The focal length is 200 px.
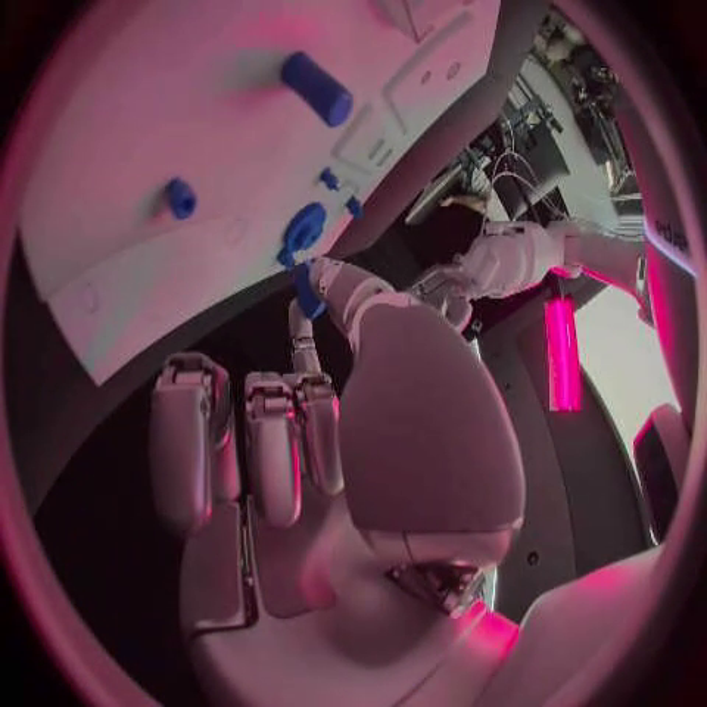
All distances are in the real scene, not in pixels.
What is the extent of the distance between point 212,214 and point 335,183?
0.403ft

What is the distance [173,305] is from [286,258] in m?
0.145

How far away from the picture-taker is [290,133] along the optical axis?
0.325 ft

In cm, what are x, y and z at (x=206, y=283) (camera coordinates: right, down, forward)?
(-13.4, -5.3, 15.9)

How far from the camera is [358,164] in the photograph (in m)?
0.197

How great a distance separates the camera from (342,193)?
236 millimetres

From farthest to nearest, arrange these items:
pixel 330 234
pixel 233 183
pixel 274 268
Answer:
pixel 330 234
pixel 274 268
pixel 233 183

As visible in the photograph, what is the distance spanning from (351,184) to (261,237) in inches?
5.35

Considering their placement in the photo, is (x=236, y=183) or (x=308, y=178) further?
(x=308, y=178)

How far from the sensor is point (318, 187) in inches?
7.38

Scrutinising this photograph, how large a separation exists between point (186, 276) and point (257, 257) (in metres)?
0.090

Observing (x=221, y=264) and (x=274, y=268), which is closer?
(x=221, y=264)

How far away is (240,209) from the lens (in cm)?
12.6

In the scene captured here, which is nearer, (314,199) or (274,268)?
(314,199)

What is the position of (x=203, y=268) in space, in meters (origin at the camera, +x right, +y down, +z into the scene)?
(-0.123, -0.058, 0.140)

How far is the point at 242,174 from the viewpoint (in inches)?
3.94

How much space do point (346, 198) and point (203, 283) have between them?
0.211 m

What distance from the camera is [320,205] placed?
210 mm

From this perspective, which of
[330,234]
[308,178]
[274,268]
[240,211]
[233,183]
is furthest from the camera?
[330,234]

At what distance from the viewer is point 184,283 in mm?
131

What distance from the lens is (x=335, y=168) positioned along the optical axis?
0.574ft

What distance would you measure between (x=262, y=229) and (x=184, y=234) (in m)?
0.085

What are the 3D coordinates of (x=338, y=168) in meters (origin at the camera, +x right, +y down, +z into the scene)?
(-0.010, -0.158, 0.179)
